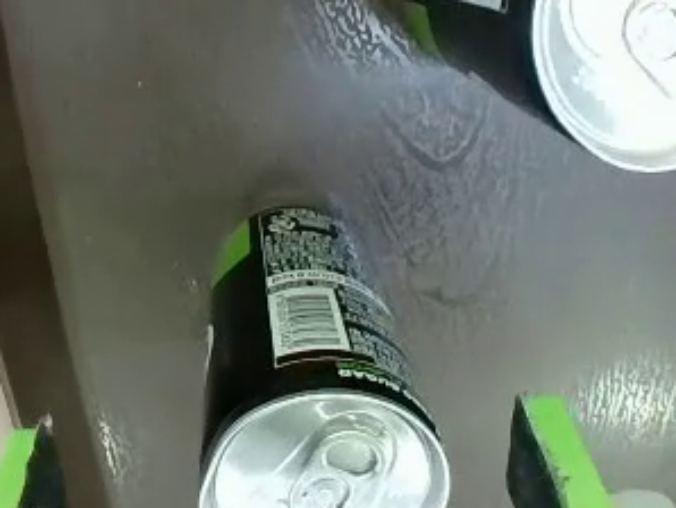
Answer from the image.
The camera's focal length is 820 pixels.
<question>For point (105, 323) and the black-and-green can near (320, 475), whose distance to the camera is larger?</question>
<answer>point (105, 323)</answer>
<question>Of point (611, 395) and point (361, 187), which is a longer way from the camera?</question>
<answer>point (611, 395)</answer>
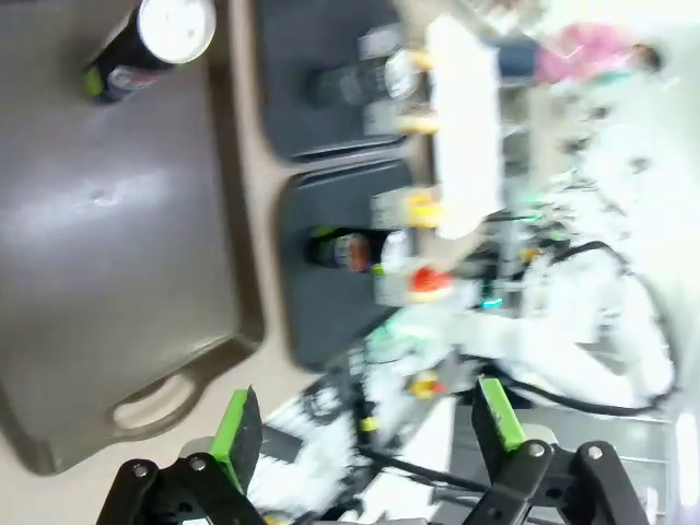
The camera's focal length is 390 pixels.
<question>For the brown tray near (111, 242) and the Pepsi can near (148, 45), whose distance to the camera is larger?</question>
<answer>brown tray</answer>
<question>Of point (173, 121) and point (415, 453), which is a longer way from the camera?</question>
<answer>point (415, 453)</answer>
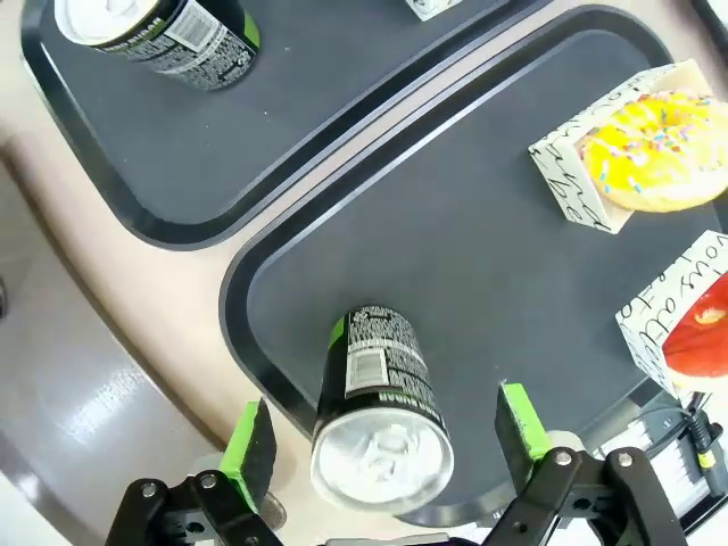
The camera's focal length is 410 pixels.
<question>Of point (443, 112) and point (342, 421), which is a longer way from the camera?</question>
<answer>point (443, 112)</answer>
